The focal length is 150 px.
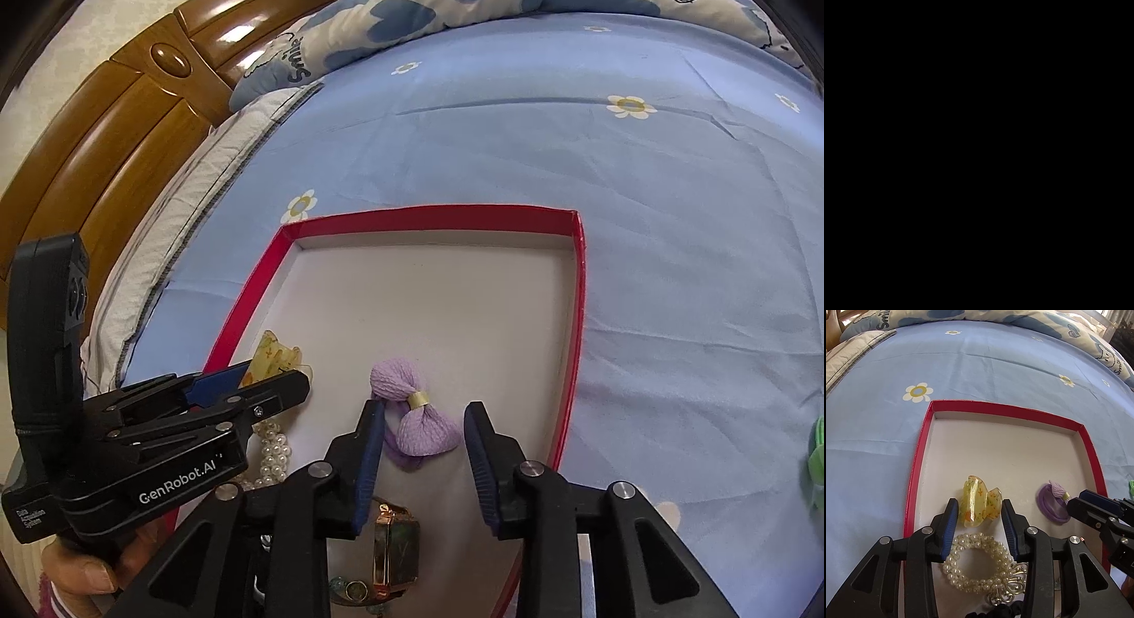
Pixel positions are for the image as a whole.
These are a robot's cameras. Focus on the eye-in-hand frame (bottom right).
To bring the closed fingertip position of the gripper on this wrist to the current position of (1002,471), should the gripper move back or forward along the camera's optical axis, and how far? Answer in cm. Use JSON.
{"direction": "forward", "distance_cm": 2.0}

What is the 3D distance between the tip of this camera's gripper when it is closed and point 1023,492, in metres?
0.047

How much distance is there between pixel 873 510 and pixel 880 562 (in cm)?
8.8

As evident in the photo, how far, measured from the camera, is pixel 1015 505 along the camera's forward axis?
0.137 m

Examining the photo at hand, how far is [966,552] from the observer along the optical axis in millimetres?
111

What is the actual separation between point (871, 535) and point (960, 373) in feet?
0.844

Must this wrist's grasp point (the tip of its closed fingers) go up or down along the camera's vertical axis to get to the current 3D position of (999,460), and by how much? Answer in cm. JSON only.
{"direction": "up", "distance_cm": 4.0}

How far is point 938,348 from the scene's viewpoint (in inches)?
9.81

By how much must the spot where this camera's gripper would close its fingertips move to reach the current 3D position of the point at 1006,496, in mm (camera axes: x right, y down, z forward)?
(27, -5, 10)

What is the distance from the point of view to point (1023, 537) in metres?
0.075

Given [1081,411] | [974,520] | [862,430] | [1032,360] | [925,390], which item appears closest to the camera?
[974,520]

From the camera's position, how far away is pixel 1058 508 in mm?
133

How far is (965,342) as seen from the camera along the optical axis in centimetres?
27.2

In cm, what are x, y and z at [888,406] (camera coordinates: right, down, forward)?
(-13.0, -8.3, 16.8)

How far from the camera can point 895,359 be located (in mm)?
223

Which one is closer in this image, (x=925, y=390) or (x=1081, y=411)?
(x=925, y=390)

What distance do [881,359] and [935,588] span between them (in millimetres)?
436

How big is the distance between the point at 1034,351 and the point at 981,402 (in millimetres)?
334

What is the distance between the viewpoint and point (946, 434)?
16.0 cm

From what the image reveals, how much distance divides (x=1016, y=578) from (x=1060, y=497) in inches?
3.62

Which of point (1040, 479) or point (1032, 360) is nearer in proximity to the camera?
point (1040, 479)

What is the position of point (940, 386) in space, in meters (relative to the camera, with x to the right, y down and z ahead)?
(-0.059, -0.118, 0.193)

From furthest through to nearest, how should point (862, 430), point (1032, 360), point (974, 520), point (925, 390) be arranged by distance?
point (1032, 360) > point (925, 390) > point (862, 430) > point (974, 520)

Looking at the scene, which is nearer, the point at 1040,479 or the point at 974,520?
the point at 974,520

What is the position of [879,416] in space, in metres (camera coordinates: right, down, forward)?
(-0.139, -0.066, 0.159)

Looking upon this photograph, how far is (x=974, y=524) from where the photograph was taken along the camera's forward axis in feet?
0.337
